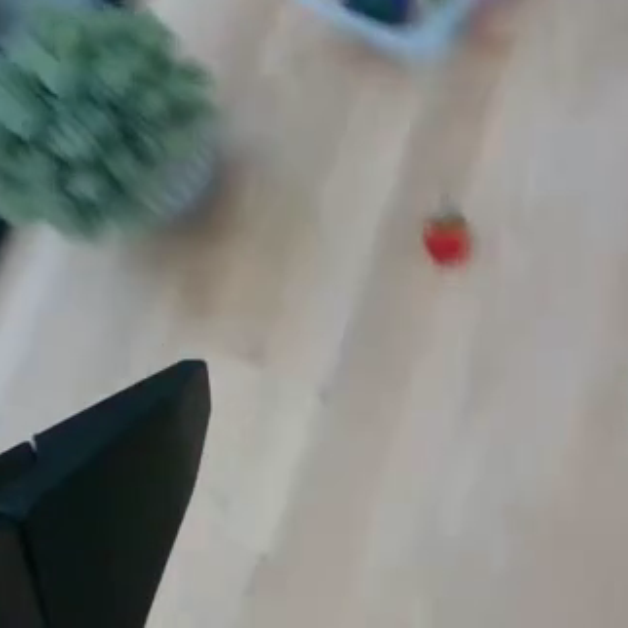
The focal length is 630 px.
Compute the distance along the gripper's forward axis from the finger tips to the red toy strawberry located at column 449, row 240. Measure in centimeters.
25.2 cm
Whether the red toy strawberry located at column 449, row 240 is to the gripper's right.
yes
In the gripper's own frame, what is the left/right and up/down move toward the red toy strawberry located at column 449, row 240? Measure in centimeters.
right: 3.4 cm, then down: 4.6 cm
